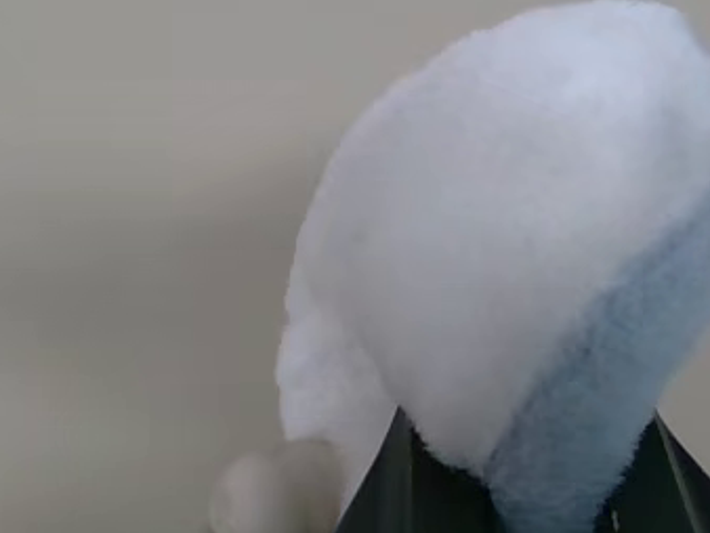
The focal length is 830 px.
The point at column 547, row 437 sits 0.06 meters from the camera.
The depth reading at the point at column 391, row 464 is 0.07 meters.
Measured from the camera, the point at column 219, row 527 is 0.10 meters away.
